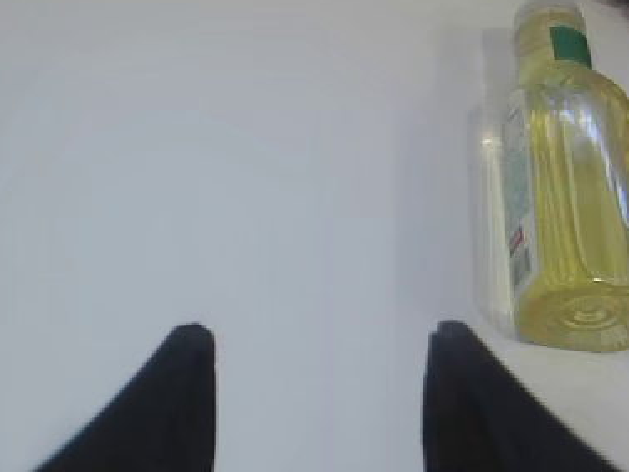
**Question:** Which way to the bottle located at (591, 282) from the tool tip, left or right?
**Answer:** right

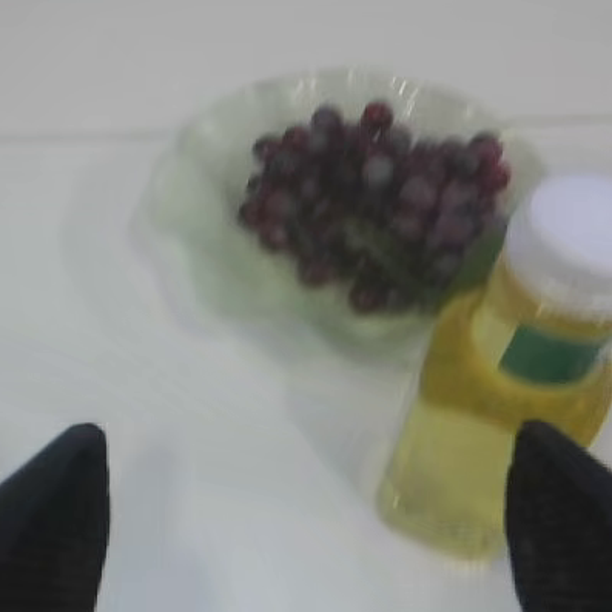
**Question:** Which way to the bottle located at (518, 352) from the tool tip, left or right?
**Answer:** right

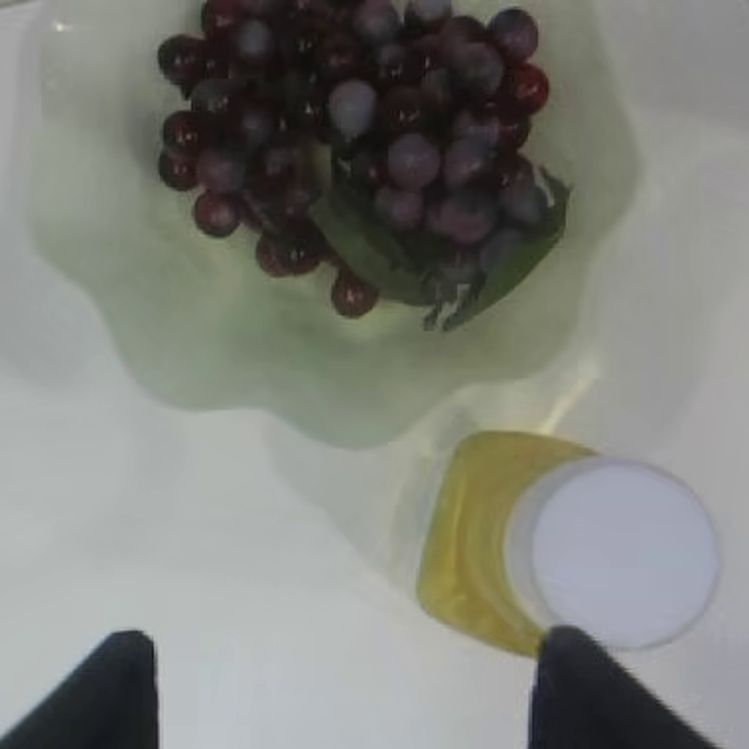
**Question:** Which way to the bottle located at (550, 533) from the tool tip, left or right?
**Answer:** right

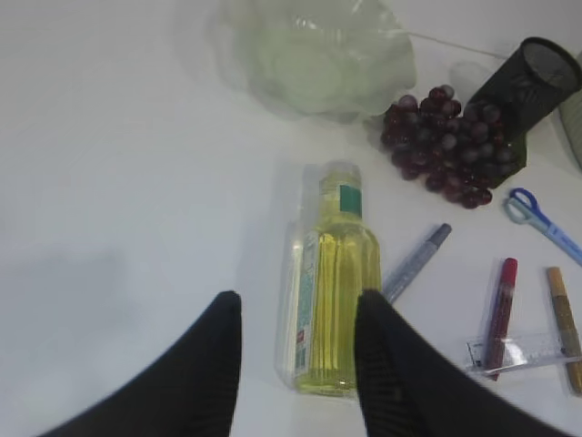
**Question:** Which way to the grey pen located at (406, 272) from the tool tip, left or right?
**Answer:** right

